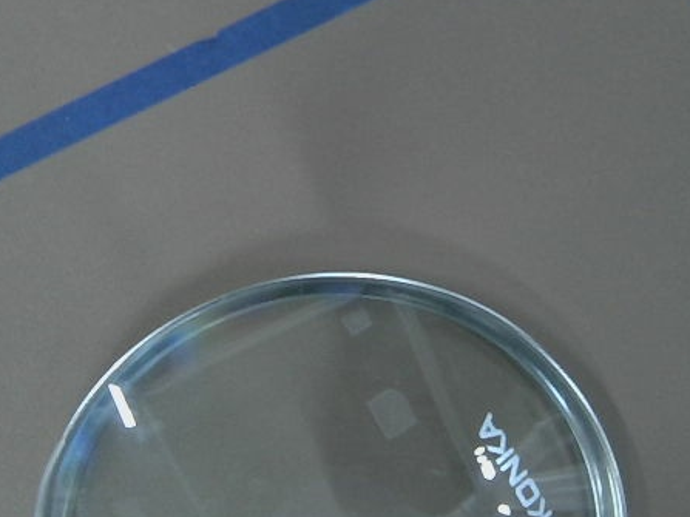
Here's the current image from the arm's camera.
<question>Could you check if the spot at (178, 167) is closer to the camera than 8.9 centimeters?</question>
<answer>no</answer>
<question>Tell me how far into the scene the spot at (70, 437) sits, measured from the camera.</question>
<answer>approx. 21.3 centimeters</answer>
<question>Say the depth of the spot at (513, 398).</question>
<answer>approx. 21.8 centimeters</answer>
<question>Where along the depth axis is the spot at (676, 456), counting from the camera?</question>
<answer>approx. 22.4 centimeters</answer>
<question>how far away is the spot at (423, 499) from the camera in this shot</question>
<answer>approx. 22.0 centimeters</answer>
<question>What depth does the camera see the spot at (348, 494) at?</question>
<answer>approx. 21.9 centimeters</answer>
<question>quick q: the spot at (85, 253) under 43 centimeters from the cam?</question>
<answer>yes</answer>
